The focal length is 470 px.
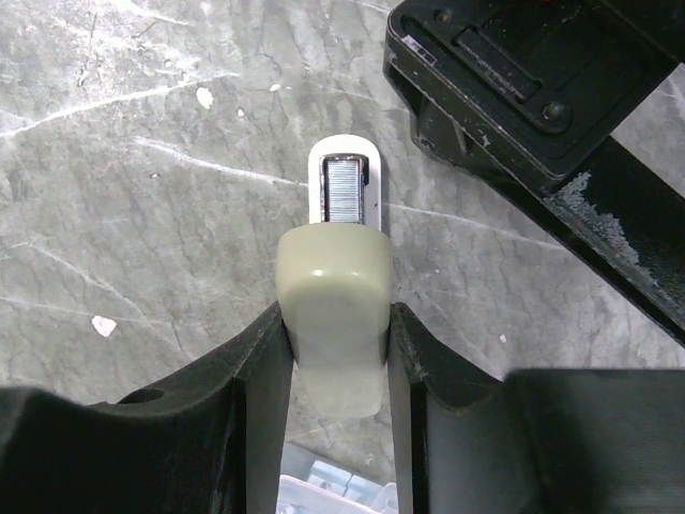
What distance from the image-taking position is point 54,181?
0.192m

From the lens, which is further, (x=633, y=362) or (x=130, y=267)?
(x=633, y=362)

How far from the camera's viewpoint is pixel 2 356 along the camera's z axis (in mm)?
204

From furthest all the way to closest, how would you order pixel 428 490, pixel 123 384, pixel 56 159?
pixel 123 384, pixel 56 159, pixel 428 490

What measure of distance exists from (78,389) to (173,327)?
51 millimetres

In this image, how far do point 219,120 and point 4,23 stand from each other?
0.281 ft

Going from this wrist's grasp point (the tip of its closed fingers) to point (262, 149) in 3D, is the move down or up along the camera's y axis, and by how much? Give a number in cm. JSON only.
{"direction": "up", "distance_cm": 6.3}

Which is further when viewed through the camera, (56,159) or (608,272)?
(56,159)

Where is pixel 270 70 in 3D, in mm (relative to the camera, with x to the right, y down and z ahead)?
(-29, -76, 190)

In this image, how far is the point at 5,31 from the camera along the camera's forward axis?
0.591ft

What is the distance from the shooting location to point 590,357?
227mm

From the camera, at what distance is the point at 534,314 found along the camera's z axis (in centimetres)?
22.0

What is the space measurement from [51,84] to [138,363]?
4.73 inches

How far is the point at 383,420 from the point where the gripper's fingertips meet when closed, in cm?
9.9

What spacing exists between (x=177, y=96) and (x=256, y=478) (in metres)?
0.153

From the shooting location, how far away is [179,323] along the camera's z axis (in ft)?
0.681

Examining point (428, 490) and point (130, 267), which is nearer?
point (428, 490)

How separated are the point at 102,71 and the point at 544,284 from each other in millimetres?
212

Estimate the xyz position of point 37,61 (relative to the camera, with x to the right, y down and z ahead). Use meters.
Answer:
(-0.118, -0.076, 0.183)

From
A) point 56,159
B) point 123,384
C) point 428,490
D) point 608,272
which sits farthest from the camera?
point 123,384

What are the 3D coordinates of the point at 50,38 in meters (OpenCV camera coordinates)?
(-0.113, -0.084, 0.182)

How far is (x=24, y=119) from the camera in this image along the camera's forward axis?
18.7 centimetres

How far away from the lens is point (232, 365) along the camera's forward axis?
0.093 metres

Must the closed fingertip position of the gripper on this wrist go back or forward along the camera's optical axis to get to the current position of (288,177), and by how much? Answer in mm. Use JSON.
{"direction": "forward", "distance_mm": 49}

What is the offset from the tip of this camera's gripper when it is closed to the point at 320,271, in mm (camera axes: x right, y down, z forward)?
(-5, -15, -43)

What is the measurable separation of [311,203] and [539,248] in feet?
0.356

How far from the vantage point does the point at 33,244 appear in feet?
0.644
